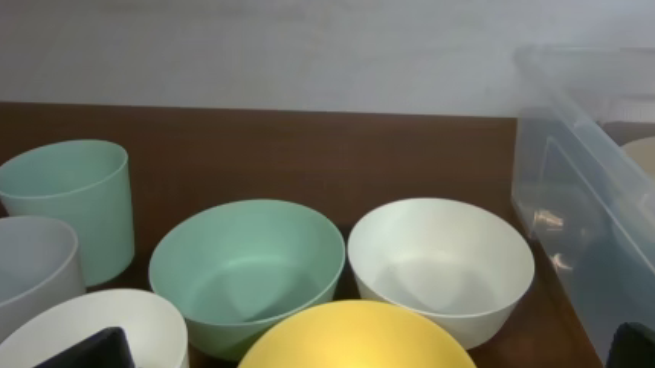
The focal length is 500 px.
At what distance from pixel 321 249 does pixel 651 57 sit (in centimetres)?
31.8

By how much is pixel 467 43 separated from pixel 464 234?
0.294 m

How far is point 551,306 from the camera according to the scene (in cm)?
33.5

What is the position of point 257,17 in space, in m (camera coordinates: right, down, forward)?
(-0.079, -0.191, 0.576)

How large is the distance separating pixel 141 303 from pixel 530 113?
300mm

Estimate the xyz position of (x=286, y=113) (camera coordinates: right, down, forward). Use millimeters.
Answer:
(-49, -87, 623)

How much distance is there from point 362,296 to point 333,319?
0.044 metres

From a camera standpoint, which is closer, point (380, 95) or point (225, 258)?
point (225, 258)

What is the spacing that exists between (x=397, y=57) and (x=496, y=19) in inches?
4.80

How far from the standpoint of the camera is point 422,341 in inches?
10.47

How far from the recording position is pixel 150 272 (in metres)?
0.304

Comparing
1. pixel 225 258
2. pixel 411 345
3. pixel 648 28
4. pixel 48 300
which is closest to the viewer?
pixel 48 300

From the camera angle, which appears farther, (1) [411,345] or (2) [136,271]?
(2) [136,271]

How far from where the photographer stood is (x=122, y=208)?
35.9 cm

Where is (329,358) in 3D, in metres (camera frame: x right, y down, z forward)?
(0.002, 0.098, 0.282)

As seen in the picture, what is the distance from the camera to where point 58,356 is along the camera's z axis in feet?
0.276

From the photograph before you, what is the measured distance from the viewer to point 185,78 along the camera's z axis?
24.54 inches

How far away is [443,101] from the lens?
1.995 feet

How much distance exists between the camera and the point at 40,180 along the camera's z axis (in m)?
0.363

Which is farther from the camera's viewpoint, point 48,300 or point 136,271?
point 136,271

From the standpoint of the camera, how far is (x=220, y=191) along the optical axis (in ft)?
1.547

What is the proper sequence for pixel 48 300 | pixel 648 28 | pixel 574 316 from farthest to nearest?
pixel 648 28 → pixel 574 316 → pixel 48 300

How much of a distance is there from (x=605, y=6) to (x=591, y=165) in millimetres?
368
